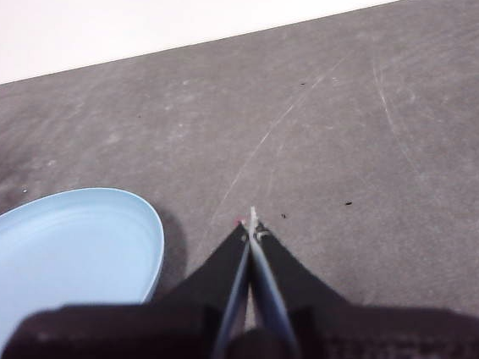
fingers -> the plate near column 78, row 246: lateral, vertical, depth? Left 143 millimeters / down 112 millimeters / forward 154 millimeters.
